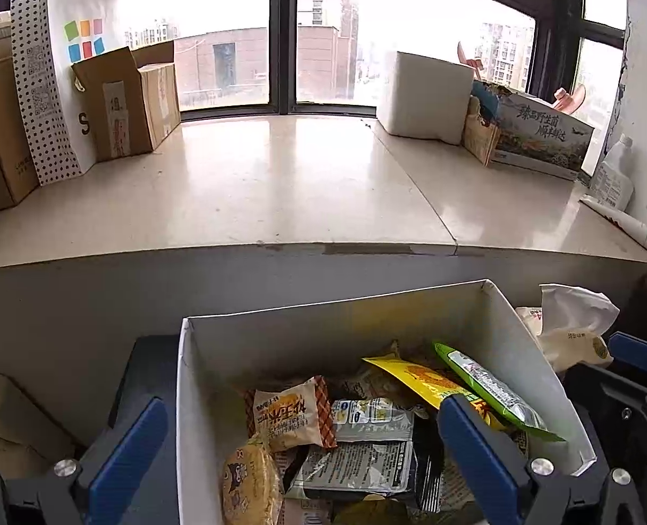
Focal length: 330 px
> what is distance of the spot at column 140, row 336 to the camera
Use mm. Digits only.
364
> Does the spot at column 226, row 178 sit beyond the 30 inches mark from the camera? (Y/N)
N
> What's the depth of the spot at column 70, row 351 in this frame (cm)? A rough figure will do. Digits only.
37
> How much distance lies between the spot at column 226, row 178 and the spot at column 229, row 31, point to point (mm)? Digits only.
489
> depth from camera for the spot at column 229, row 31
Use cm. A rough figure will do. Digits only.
62
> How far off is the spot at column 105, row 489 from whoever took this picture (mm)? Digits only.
56
